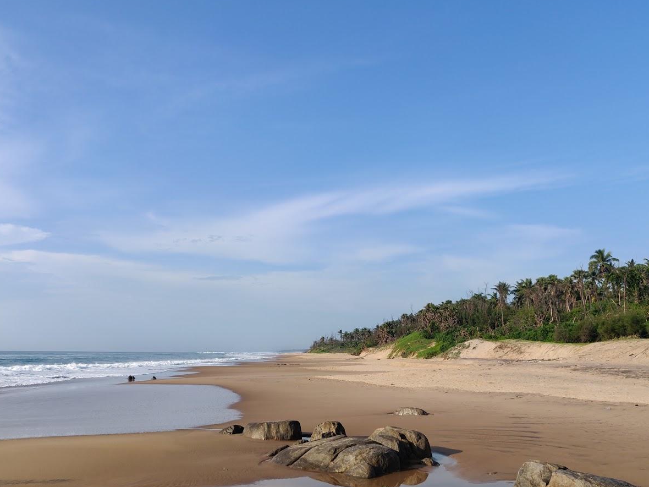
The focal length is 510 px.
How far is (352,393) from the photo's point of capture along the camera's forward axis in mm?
24312

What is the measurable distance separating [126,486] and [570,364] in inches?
1432

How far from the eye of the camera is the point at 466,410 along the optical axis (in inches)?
667

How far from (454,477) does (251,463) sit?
4.02 m

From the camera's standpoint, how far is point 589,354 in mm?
45220

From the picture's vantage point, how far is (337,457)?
944 centimetres

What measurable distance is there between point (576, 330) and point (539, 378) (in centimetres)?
2922

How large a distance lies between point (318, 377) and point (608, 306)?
158ft

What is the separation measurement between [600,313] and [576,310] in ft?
33.0

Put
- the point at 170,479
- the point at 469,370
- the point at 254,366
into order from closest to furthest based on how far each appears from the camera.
the point at 170,479 < the point at 469,370 < the point at 254,366

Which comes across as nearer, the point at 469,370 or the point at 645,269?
the point at 469,370

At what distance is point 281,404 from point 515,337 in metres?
48.0

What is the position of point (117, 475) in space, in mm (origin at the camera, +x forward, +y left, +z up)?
(9111, 3824, -4288)

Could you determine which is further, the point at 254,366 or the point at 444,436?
the point at 254,366

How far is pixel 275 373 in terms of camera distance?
47.8 meters

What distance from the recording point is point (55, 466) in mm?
9784

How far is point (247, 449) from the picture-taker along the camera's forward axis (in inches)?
448

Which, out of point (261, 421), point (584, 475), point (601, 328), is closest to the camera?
point (584, 475)

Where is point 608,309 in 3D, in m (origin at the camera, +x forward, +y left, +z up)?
(64.95, -36.12, -8.58)

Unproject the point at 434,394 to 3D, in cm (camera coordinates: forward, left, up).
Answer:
(2241, -492, -677)

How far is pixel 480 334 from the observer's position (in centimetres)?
7004

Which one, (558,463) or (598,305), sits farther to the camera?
(598,305)

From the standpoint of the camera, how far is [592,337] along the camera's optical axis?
50.5 metres
